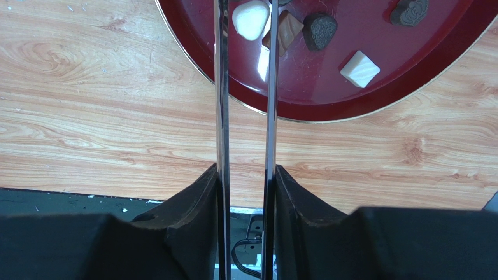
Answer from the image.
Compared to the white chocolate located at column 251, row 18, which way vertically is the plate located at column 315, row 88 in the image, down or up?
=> Down
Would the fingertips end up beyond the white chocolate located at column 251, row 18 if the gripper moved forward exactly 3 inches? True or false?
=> False
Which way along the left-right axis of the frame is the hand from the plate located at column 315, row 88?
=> Left
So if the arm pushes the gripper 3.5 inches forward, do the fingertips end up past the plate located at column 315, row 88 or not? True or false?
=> False
